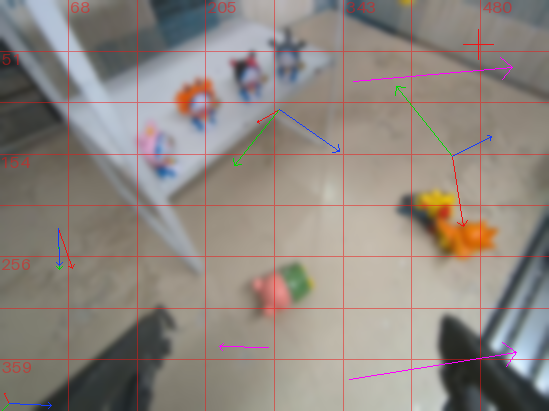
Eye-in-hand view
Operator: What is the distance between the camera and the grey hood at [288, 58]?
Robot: 13.0 inches
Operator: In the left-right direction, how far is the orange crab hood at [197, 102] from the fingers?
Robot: left by 3.9 inches
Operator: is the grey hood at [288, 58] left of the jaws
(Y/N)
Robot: Y
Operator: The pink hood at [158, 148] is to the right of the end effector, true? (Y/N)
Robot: N
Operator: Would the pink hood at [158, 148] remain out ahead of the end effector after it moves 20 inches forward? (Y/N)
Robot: N
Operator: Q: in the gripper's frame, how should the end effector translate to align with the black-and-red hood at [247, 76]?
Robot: left by 2.1 inches, up by 1.5 inches
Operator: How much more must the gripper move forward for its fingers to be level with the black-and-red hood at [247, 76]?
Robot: 10.0 inches
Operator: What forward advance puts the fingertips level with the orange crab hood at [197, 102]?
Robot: 8.4 inches
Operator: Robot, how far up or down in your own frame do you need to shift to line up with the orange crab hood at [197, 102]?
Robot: up by 0.9 inches
